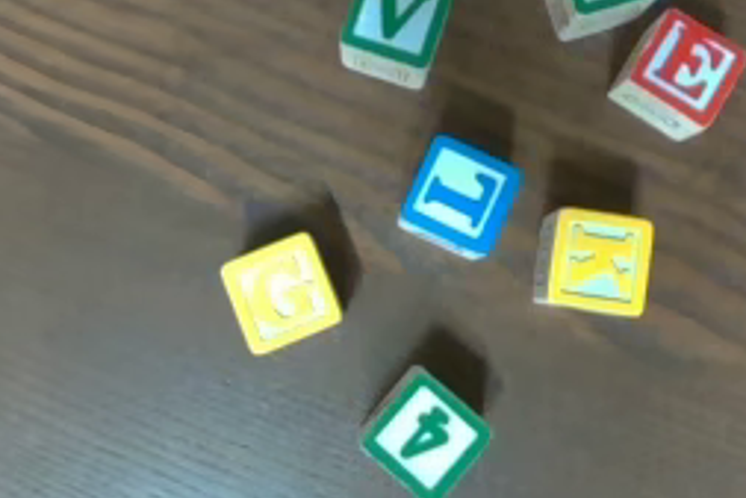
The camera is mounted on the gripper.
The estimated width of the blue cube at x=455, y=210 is 0.031 m.
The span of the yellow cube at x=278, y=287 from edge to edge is 0.029 m.
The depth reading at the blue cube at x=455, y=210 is 0.299 m.
